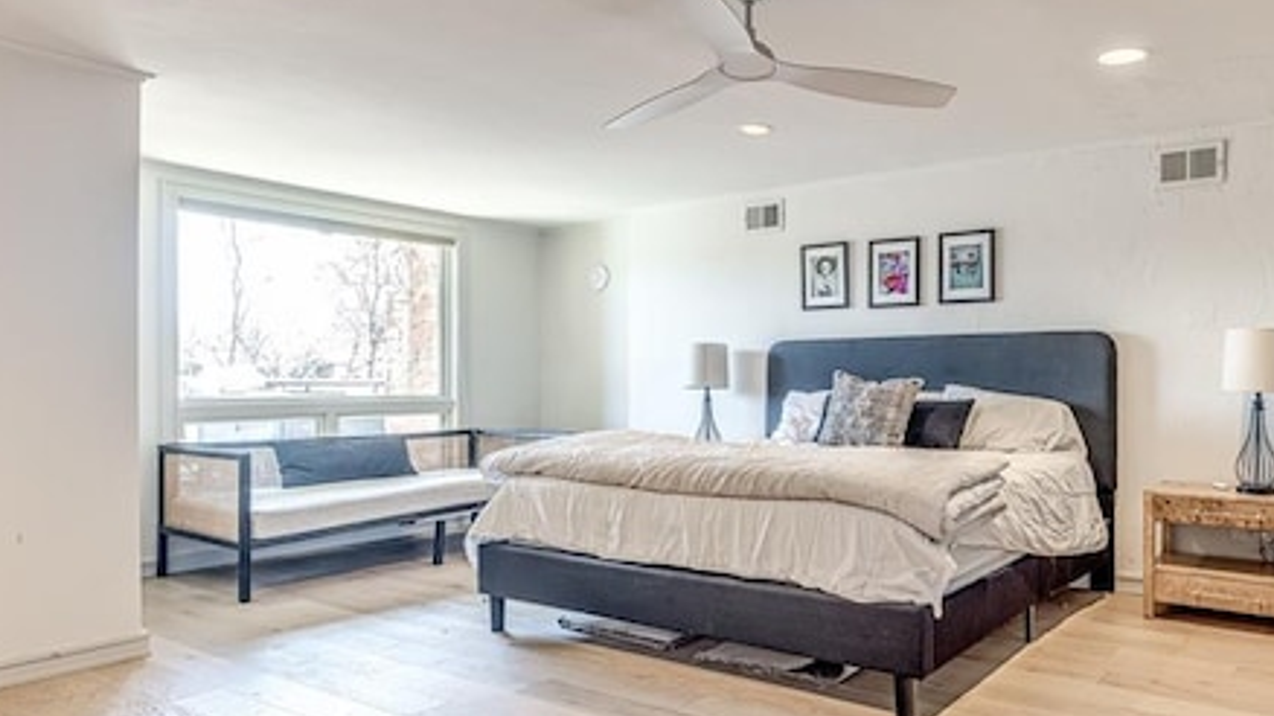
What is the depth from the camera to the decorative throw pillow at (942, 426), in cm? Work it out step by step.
Opposite edges: (907, 423), (967, 423)
Physical size parallel to the image plane ~ 30.2 cm
Size in the image = 967 - 907 = 60 px
Focal length ~ 910 px
Depth = focal length * physical size / size in the image = 910 * 30.2 / 60 = 458.0 cm
